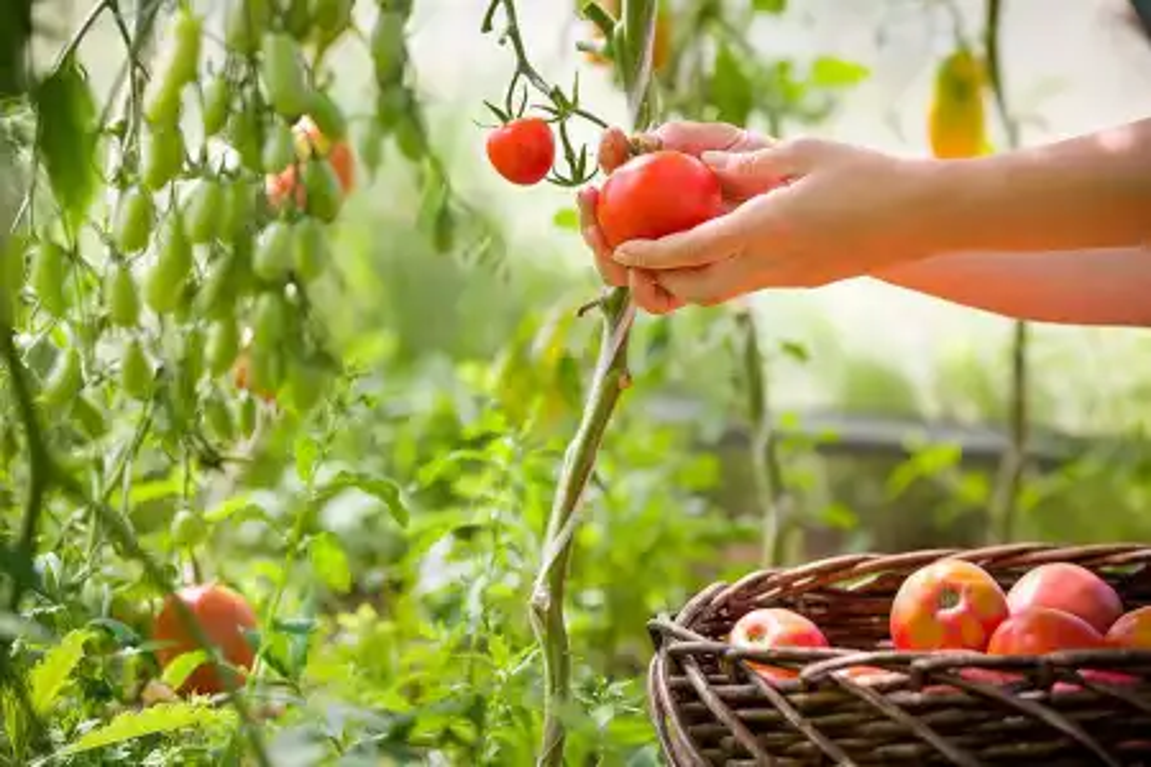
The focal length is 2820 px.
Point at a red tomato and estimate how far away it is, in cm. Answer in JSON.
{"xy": [658, 198], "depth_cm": 165.8}
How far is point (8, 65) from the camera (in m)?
1.276
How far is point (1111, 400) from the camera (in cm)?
335.0
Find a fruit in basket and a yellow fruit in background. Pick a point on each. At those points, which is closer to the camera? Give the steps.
Fruit in basket: at (947, 607), depth ≈ 165.0 cm
Yellow fruit in background: at (957, 108), depth ≈ 242.0 cm
Compare the depths: 165.0 < 242.0
Closer to the camera: fruit in basket
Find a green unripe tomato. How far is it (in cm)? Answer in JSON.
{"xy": [49, 277], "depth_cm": 161.5}
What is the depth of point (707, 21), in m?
2.464
